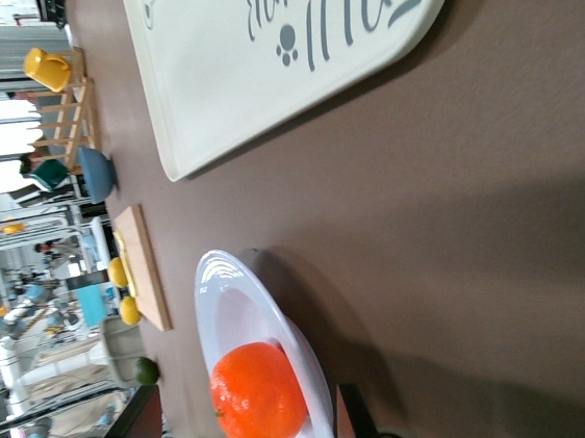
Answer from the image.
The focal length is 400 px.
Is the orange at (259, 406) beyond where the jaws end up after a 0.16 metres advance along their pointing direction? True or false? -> False.
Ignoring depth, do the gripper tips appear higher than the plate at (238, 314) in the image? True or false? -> False.
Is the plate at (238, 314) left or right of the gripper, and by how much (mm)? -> Left 18 millimetres.
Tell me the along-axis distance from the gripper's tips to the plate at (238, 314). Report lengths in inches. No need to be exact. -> ~7 inches.
